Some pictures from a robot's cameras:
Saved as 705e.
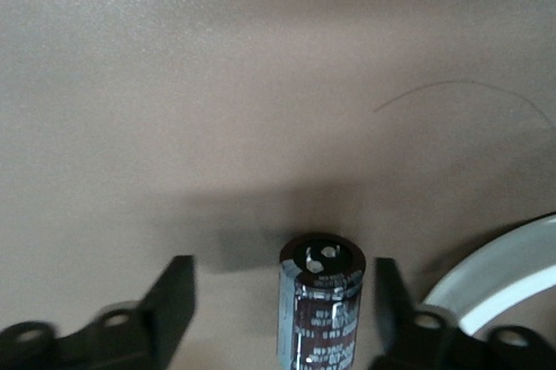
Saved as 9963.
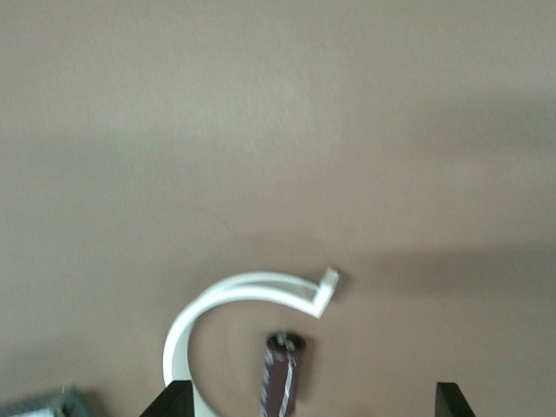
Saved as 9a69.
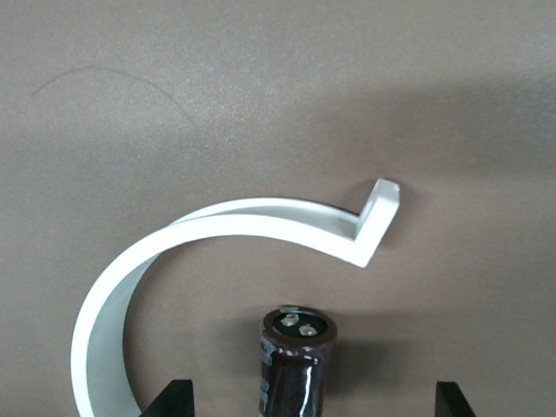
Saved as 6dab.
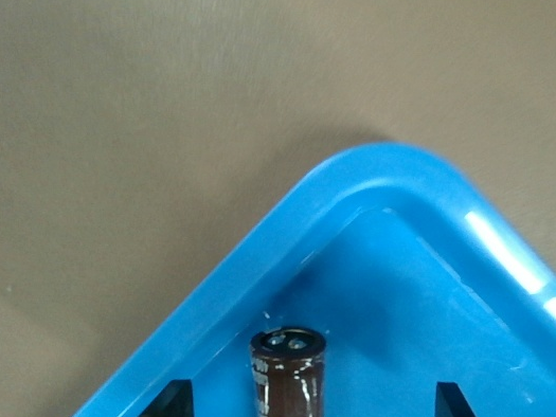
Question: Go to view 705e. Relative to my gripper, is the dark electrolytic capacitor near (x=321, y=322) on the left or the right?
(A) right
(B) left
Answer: (A)

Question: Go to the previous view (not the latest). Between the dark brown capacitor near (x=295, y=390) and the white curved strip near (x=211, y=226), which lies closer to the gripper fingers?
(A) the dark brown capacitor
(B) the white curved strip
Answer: (A)

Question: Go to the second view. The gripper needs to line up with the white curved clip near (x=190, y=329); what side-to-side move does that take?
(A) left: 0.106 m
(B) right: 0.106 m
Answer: (A)

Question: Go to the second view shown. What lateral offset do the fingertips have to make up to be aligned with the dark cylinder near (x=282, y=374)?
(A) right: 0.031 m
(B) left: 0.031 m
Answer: (B)

